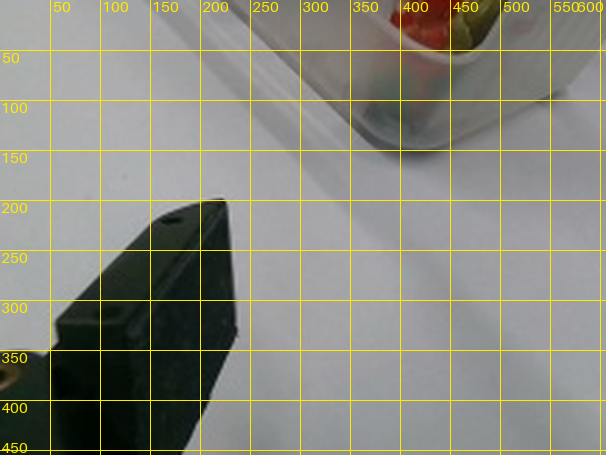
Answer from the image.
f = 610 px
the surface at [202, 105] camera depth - 0.227 m.
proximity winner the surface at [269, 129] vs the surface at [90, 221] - The surface at [90, 221].
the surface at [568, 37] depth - 0.219 m.
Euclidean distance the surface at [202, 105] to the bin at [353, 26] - 0.063 m.
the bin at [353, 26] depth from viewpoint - 0.202 m.
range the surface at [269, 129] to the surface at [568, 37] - 0.120 m.
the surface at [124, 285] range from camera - 0.076 m.
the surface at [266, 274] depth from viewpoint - 0.184 m.
